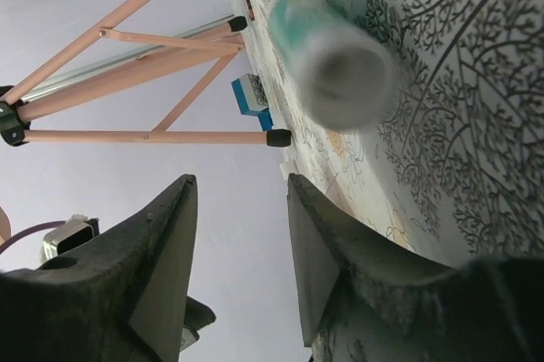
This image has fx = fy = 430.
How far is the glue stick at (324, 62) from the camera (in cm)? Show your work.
Actual size ~ 2.1 cm
Endpoints: (299, 96), (354, 25)
Size in pixels = sqrt((354 - 299)**2 + (96 - 25)**2) = 90 px
Depth = focal length * actual size / size in pixels = 430 * 2.1 / 90 = 10.0 cm
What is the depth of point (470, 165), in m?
0.077
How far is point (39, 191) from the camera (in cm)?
103.9
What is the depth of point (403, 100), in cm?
9.9
